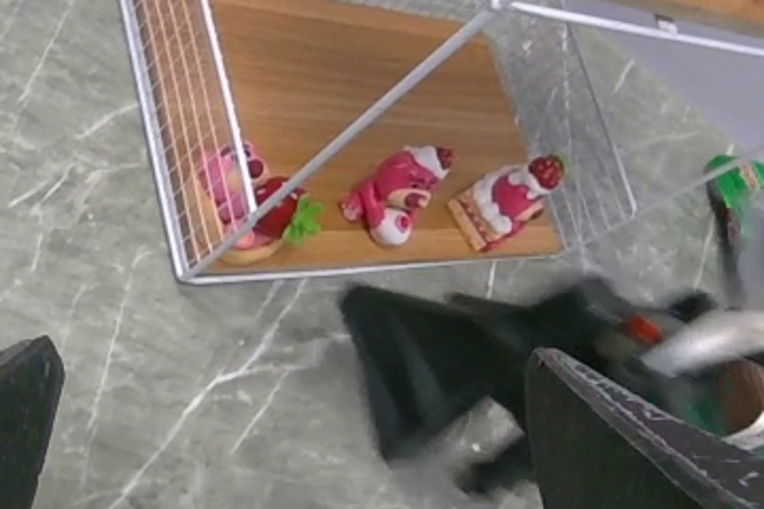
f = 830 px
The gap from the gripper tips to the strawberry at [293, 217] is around 267 millimeters.
